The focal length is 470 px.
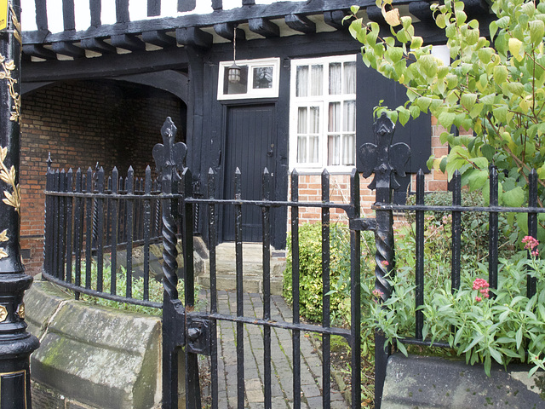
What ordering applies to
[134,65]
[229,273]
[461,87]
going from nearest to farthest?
[461,87] < [229,273] < [134,65]

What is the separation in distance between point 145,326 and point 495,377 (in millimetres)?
1726

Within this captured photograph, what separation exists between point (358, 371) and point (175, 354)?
0.99 metres

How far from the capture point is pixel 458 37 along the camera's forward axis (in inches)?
89.5

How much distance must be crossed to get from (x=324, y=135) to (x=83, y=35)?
4.23 m

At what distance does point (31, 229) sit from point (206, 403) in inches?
311

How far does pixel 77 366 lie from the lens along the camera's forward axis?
8.46 ft

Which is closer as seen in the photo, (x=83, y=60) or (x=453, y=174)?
(x=453, y=174)

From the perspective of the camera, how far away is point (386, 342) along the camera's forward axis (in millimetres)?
1973

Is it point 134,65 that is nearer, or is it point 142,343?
point 142,343

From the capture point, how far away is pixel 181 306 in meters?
2.56

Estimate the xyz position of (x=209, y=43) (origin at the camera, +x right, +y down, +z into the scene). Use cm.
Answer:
(-98, -252, 731)

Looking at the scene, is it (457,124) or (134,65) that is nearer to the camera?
(457,124)

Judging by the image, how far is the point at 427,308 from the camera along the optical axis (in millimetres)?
1906

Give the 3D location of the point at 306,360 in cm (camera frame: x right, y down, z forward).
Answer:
(28, 128, 384)

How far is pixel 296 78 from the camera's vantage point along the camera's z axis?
23.1 ft

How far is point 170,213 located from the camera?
101 inches

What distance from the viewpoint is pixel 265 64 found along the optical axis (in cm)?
718

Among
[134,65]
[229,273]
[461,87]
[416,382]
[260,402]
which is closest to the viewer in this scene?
[416,382]

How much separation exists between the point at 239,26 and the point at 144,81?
2186 millimetres

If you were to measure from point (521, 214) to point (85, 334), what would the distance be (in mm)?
2346

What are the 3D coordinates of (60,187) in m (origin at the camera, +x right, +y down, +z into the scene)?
(-1.49, -0.12, 3.29)

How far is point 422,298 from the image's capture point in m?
1.97
